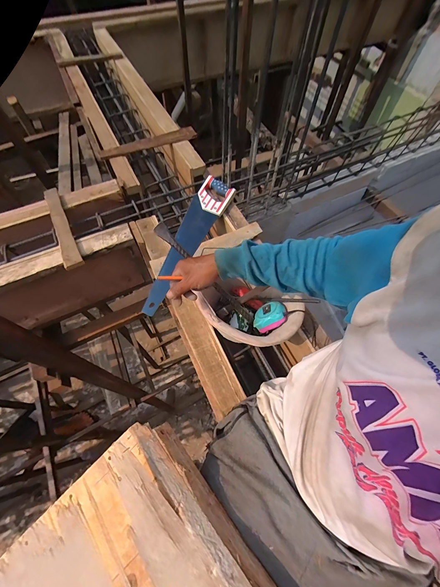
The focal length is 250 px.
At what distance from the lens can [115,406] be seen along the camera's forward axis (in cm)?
188.0

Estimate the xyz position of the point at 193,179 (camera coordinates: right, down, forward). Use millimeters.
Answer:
(-107, -469, 1020)

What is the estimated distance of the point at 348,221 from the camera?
1624mm

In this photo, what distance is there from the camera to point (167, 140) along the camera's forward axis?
103.9 cm

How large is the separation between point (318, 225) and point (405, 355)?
1529 mm

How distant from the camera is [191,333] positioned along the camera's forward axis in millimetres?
672

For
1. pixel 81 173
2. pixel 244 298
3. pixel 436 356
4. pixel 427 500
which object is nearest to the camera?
pixel 436 356

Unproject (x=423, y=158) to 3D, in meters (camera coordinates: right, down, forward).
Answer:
(1.349, -0.898, 1.648)

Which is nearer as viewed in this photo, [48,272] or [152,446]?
[152,446]

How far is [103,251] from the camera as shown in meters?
0.797

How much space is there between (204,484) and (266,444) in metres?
0.128

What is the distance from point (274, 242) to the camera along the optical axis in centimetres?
144.8

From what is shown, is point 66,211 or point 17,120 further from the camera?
point 17,120

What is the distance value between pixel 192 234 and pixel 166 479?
2.075 feet

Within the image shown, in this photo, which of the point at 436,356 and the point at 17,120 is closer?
the point at 436,356

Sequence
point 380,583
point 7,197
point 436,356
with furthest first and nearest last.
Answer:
point 7,197 > point 380,583 > point 436,356

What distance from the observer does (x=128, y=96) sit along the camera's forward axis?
4.739ft

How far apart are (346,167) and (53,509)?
1740 mm

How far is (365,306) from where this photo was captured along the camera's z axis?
261 mm

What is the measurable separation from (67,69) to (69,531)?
1948 mm

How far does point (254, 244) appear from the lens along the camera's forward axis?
0.449 m

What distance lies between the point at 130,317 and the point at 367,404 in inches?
40.86

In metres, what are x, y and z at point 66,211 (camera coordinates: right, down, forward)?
(-0.540, -0.287, 0.873)
